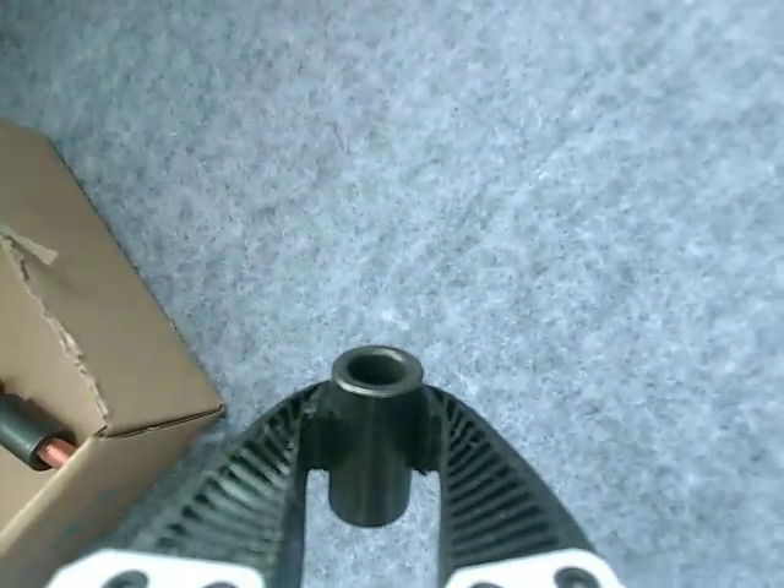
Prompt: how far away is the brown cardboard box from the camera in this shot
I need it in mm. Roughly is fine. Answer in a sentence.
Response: Looking through the camera, the brown cardboard box is about 165 mm away.

